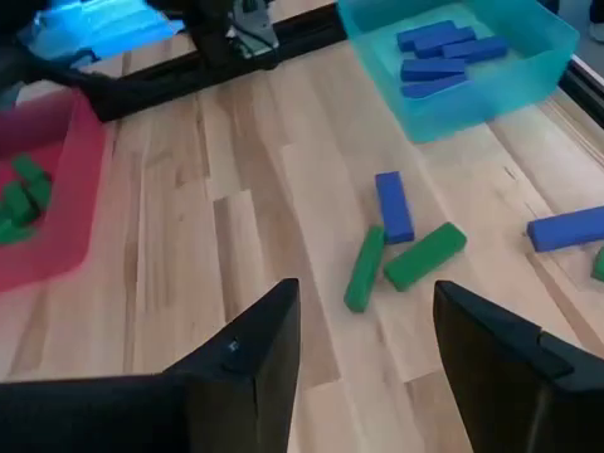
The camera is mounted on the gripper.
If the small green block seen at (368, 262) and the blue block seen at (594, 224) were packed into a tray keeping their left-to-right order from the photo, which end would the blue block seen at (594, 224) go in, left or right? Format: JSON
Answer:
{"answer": "right"}
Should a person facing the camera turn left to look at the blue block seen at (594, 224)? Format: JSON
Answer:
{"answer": "yes"}
